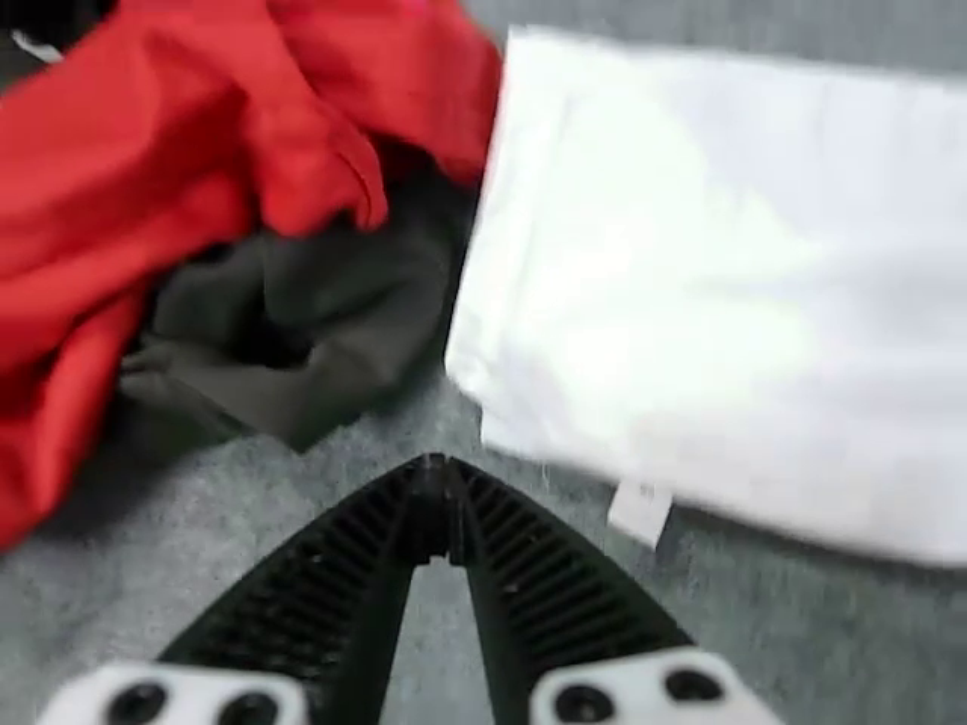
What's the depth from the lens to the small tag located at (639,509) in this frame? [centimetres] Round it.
20 centimetres
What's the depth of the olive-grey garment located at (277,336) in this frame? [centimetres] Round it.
21 centimetres
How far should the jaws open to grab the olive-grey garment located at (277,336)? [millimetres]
56 millimetres
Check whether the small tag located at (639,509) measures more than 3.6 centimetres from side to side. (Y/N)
N
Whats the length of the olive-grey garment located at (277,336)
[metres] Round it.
0.10 metres
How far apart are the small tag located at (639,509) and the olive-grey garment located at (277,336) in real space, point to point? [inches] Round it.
5 inches
